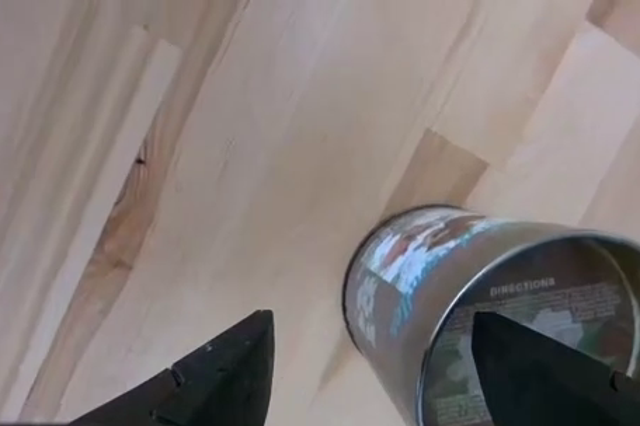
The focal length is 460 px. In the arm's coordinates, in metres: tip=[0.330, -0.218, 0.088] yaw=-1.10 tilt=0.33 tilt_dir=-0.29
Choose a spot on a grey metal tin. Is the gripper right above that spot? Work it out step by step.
Grey metal tin: pixel (441, 280)
Going straight down, the gripper lands at: (312, 282)
Error right in the picture ~ 0.018 m
Error up in the picture ~ 0.012 m
Picture right, in the arm's axes = (cos(yaw), sin(yaw)) = (cos(-1.10), sin(-1.10)) = (0.454, -0.891)
Picture up, in the arm's axes = (-sin(yaw), cos(yaw)) = (0.891, 0.454)
Move = error right * picture right + error up * picture up = 0.018 * (0.454, -0.891) + 0.012 * (0.891, 0.454) = (0.019, -0.011) m
Target = tip + move = (0.330, -0.218) + (0.019, -0.011) = (0.349, -0.229) m
Distance to move = sqrt(0.019**2 + (-0.011)**2) = 0.022 m
Lined up (within 0.02 m)? 0.022 >= 0.02, so no
